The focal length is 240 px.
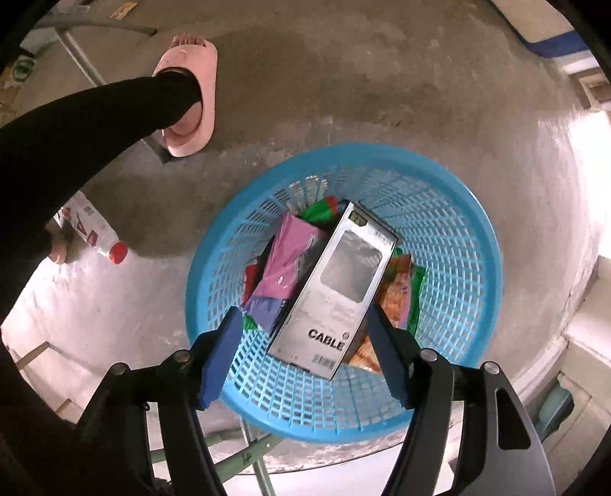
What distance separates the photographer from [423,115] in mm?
335

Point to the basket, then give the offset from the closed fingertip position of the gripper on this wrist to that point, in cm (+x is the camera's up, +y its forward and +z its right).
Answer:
(438, 237), offset (5.2, 7.2, 13.2)

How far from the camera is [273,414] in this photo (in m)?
0.172

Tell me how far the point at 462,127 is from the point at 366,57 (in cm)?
23.0

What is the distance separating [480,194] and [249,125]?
44.9 cm

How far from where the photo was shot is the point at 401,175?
0.533ft

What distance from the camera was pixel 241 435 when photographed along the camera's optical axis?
44.6cm

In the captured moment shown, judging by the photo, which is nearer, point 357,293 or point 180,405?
point 180,405

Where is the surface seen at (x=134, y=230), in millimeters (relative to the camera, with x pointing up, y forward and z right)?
(44, 369, -324)

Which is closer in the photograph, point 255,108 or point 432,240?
point 432,240

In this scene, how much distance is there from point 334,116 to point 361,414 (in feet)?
1.352

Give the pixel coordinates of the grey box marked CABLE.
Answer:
(336,289)

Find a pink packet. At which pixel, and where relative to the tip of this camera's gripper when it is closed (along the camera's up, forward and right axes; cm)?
(286,260), offset (2.9, 11.2, -1.7)

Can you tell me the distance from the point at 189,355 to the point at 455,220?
0.206 m

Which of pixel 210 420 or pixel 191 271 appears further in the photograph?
pixel 210 420

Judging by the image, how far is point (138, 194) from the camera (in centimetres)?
35.9

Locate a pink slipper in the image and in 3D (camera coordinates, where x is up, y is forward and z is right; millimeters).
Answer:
[209, 95], at (254, 296, -151)

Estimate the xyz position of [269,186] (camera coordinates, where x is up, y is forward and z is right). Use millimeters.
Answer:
(43, 147, -21)

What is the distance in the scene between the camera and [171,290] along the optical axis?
388 mm

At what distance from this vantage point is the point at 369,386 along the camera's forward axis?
8.60 inches

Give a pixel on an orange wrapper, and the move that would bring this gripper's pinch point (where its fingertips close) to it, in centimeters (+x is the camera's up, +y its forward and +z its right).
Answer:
(397, 298), offset (-1.4, 11.3, 10.4)

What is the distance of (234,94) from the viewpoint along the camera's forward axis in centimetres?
33.2
